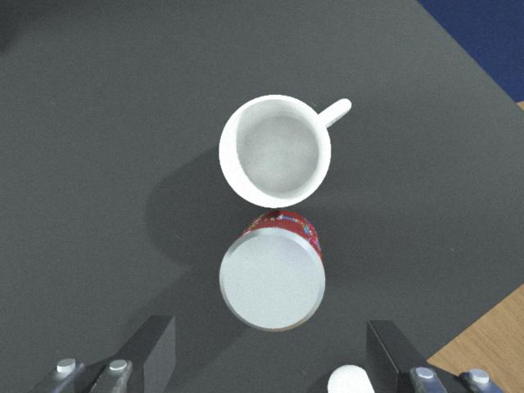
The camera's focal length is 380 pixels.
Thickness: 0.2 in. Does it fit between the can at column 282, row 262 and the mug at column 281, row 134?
yes
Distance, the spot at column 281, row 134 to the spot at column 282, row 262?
about 5.4 in
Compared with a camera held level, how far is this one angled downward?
about 82 degrees
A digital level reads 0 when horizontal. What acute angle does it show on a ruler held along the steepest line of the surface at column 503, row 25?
about 90 degrees
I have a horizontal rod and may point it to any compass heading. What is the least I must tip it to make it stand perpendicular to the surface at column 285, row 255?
about 90 degrees
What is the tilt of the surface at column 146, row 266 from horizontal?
about 0 degrees
